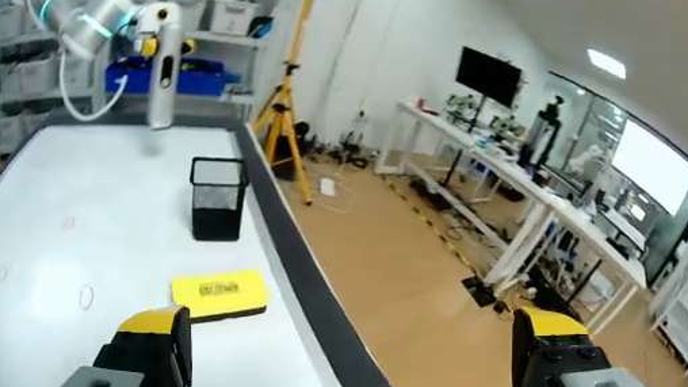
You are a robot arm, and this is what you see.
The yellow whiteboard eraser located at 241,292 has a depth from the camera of 11.3 inches.
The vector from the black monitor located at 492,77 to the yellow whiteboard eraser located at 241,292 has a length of 95.6 inches.
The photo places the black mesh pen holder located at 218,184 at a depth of 12.9 inches.
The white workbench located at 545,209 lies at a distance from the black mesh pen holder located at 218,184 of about 66.9 inches.
